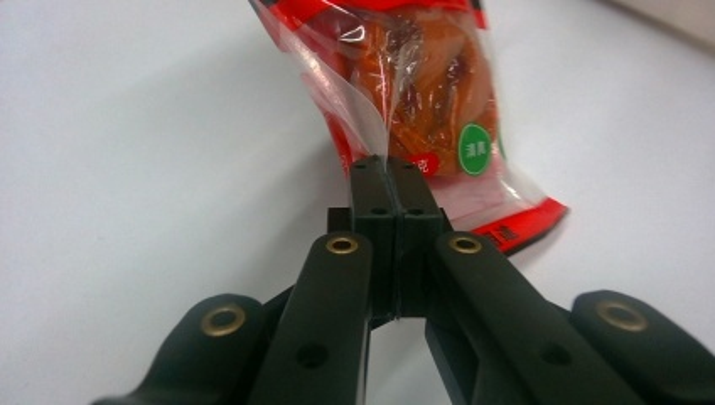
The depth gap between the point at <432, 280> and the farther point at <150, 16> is 12.1 cm.
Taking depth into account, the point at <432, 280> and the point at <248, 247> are 8.1 cm apart.
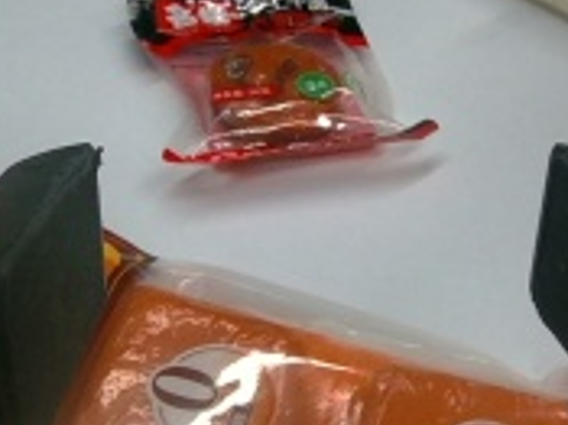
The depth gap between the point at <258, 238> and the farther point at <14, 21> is 8.5 cm.
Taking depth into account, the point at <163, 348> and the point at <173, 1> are 21.0 cm apart.
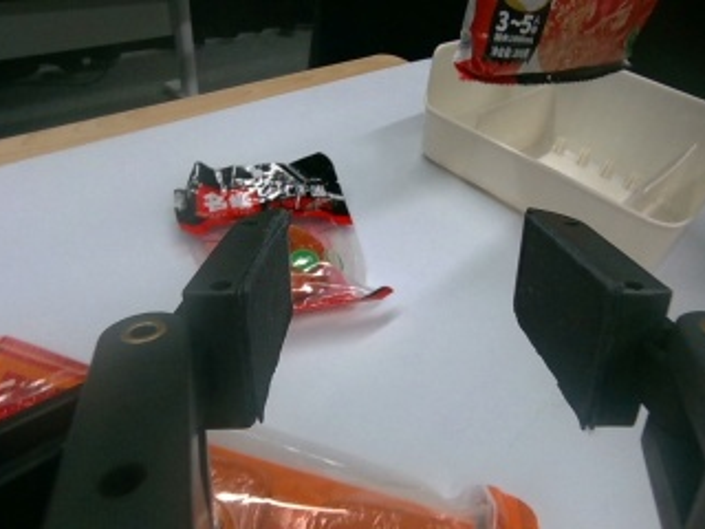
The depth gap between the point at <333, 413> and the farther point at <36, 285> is 4.0 cm.
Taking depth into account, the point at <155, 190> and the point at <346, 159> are 15.6 cm apart.
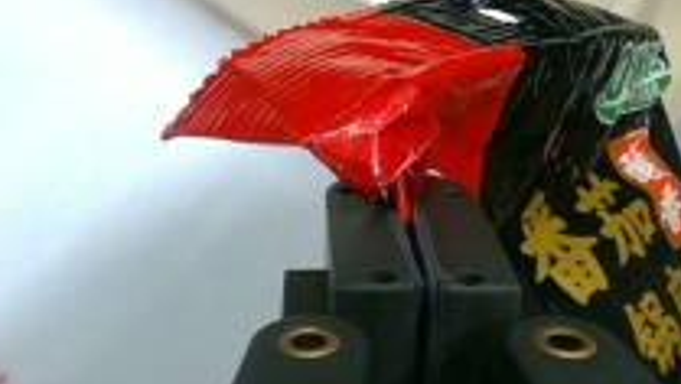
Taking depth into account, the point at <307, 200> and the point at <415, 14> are 12.8 cm apart.
